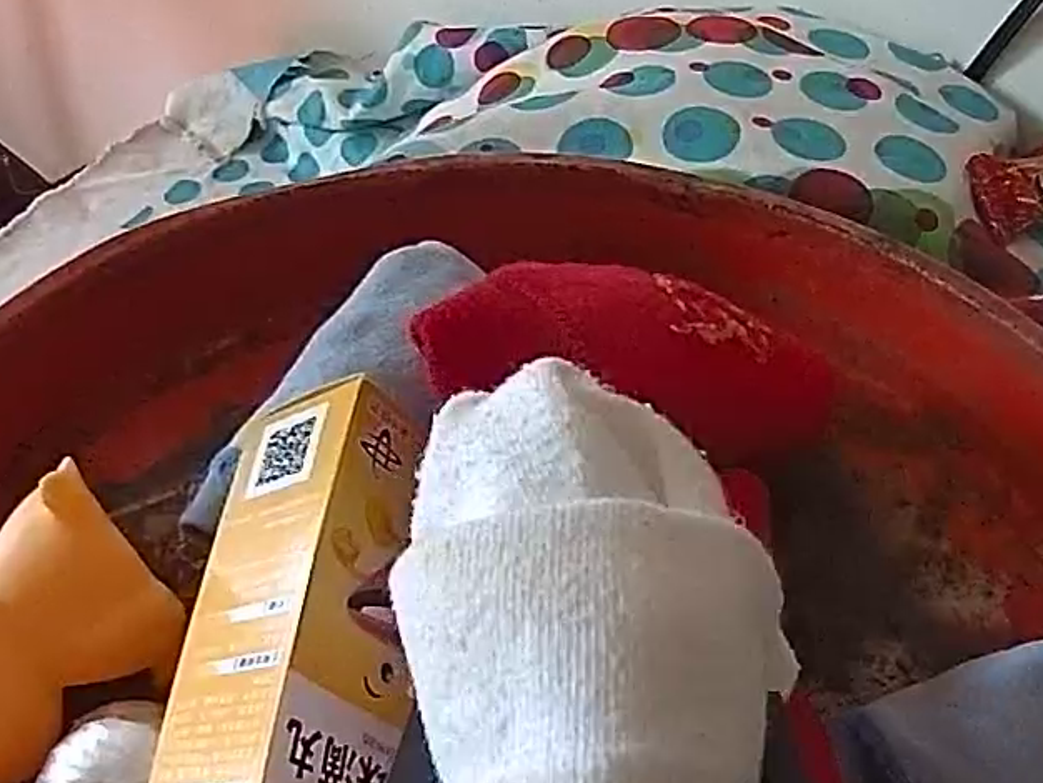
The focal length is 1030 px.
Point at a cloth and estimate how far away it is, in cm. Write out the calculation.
Pixel: (587, 612)
Edge pixels: (432, 747), (766, 698)
Apparent size = √((766 - 432)² + (747 - 698)²) = 338 px
Actual size ≈ 3.2 cm
Depth = focal length × actual size / apparent size = 1030 × 3.2 / 338 = 9.8 cm
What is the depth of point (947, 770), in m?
0.16
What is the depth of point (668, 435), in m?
0.11
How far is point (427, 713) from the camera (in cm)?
9.7
